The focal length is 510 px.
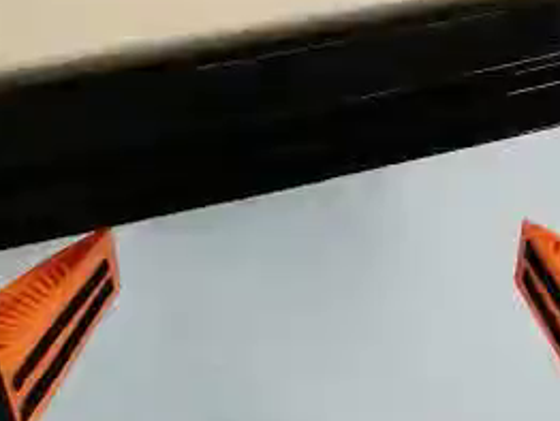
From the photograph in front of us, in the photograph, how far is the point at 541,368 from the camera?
0.96 metres

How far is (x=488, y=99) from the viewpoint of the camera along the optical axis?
148mm

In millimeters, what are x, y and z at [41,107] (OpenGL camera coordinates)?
(-62, 27, -135)

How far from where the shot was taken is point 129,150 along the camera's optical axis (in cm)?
14.0

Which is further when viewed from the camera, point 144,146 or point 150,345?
point 150,345

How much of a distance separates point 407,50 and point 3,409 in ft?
0.44

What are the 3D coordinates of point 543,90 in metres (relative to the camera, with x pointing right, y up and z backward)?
(0.081, 0.037, -0.149)

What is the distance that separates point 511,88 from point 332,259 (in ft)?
2.59

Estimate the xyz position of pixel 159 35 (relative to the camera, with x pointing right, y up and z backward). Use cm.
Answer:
(-3.2, 4.6, -13.0)

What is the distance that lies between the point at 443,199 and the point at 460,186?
43mm

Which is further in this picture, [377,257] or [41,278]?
[377,257]

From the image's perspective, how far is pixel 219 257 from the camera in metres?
0.91

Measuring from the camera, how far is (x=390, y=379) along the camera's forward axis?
0.94 metres

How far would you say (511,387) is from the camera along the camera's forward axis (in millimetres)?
959

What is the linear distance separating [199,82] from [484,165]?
0.92 meters

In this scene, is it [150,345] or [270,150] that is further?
[150,345]

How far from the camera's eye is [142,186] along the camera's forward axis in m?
0.15

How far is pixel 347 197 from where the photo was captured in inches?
36.48

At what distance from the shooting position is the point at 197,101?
0.14 m

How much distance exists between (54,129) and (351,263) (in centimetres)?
82.4

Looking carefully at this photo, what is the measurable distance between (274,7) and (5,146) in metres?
0.08
